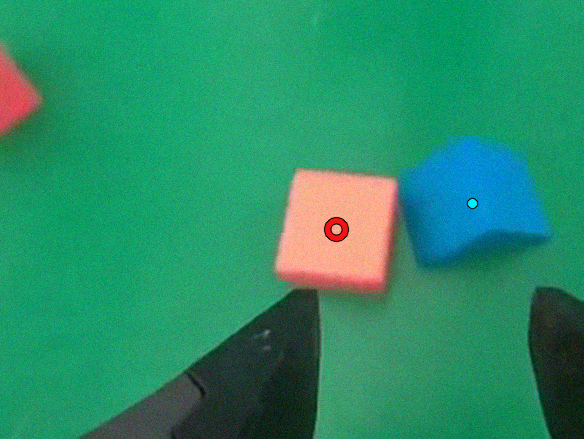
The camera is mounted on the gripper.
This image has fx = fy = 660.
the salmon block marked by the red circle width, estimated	1.2 in
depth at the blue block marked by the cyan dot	7.0 in
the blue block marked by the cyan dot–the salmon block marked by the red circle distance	1.5 in
